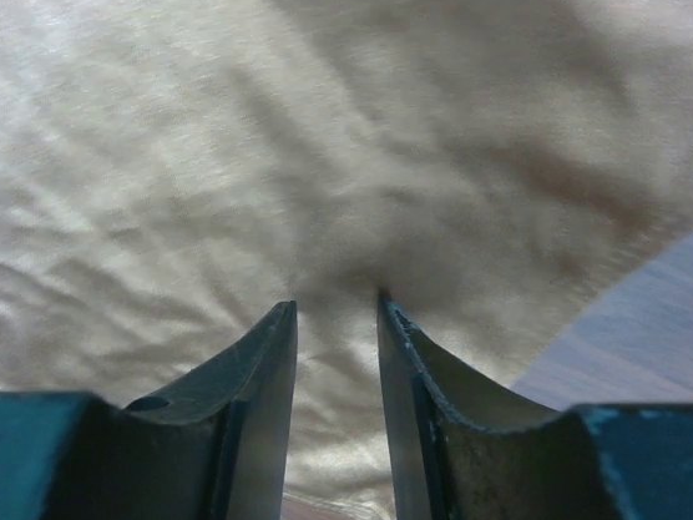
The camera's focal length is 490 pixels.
Measure the straight-line distance from pixel (288, 379) to pixel (433, 126). I need it in centimeters. Digits only.
7.4

Could you tell me how far apart pixel (303, 462) and pixel (428, 152) really are, in centimeters? Digits only.
15.1

Give me the range from the camera to pixel (433, 126). I need it in centimeters. Digits only.
11.7

Say the depth of pixel (303, 462). I need it in centimeters. Digits only.
21.2

Does pixel (288, 379) lie beyond 30 cm of the camera? (Y/N)
N.

Work out how far pixel (545, 221) is from the camera's viewpoint. I need it in centimeters. Digits only.
12.8

How far from the camera would you say pixel (291, 36) is, in centimeters? Digits only.
10.9

Quick one: depth of pixel (282, 377), in centimeters? Digits only.
11.7

